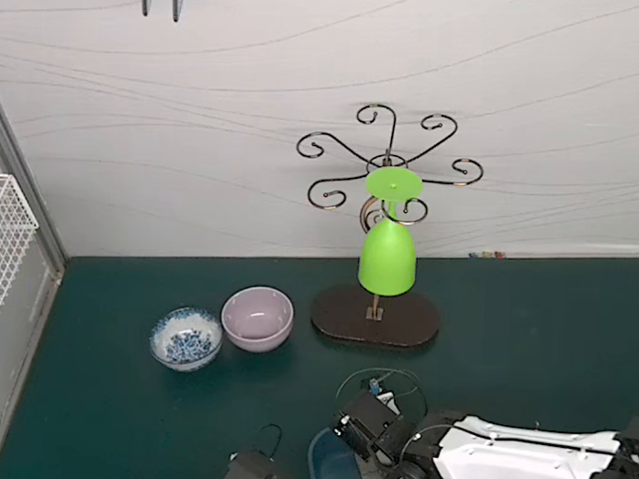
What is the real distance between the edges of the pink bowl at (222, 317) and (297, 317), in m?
0.119
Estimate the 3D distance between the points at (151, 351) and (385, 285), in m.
0.380
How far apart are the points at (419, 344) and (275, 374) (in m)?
0.240
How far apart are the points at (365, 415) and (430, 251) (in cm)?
59.6
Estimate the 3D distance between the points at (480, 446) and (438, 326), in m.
0.522
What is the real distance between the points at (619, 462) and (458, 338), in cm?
60.4
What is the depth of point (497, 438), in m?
0.619
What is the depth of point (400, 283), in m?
0.968
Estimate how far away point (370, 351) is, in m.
1.110
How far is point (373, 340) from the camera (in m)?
1.103
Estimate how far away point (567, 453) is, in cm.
56.2
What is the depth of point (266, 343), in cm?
104.7
